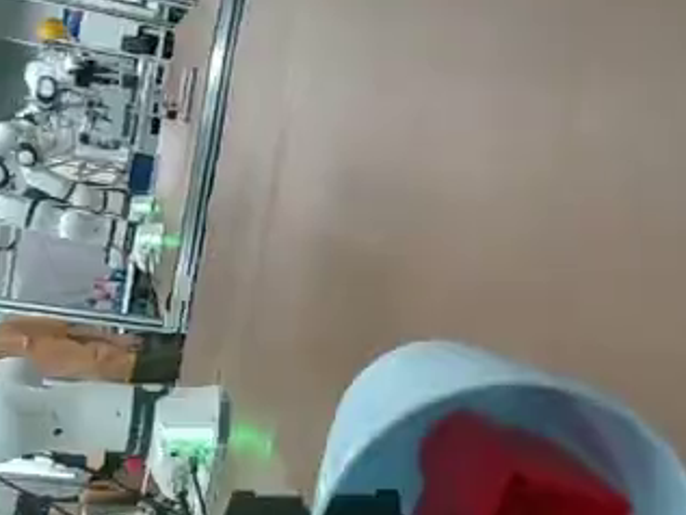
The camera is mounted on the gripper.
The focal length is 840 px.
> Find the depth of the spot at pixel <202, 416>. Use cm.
133.8
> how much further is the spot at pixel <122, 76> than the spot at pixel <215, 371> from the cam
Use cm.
352.4
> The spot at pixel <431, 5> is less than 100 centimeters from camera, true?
Yes.
